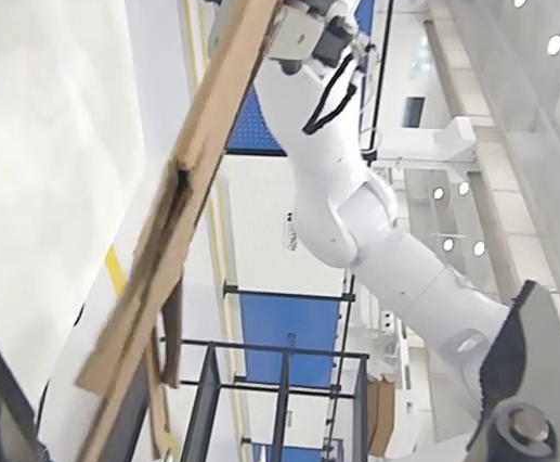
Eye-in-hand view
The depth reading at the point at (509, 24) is 611 cm.
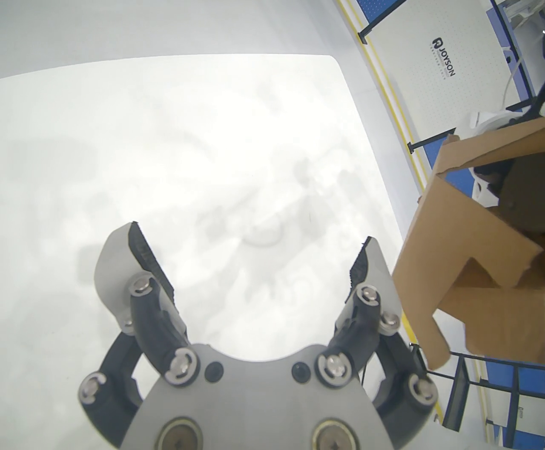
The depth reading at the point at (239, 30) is 117 cm.
